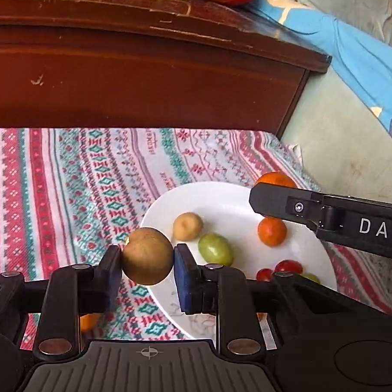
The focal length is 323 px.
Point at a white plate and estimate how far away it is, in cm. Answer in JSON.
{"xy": [219, 203], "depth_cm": 34.2}
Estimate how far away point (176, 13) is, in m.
0.314
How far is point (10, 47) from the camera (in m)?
0.300
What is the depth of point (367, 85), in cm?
34.6
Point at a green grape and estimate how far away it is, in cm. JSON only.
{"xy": [216, 248], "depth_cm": 26.5}
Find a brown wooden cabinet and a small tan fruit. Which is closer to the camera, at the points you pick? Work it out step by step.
Brown wooden cabinet: at (141, 72), depth ≈ 36.3 cm
Small tan fruit: at (187, 225), depth ≈ 28.1 cm
Compare the depths: 28.1 < 36.3
Closer: small tan fruit
